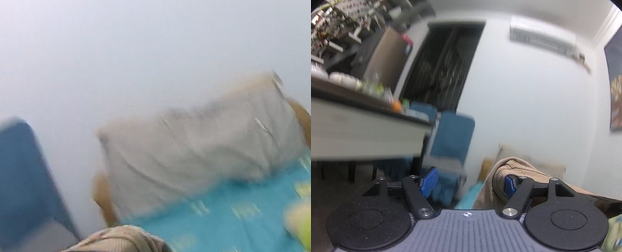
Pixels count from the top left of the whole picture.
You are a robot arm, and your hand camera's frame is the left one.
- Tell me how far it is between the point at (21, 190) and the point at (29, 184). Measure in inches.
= 1.8
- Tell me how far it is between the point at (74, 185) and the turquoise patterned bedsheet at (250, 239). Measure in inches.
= 34.3
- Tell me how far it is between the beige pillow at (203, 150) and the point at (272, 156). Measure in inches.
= 8.7
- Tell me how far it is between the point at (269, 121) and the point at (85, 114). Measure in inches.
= 27.8
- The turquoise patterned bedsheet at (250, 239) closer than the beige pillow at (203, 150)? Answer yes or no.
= Yes.
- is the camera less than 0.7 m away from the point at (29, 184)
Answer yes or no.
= No.
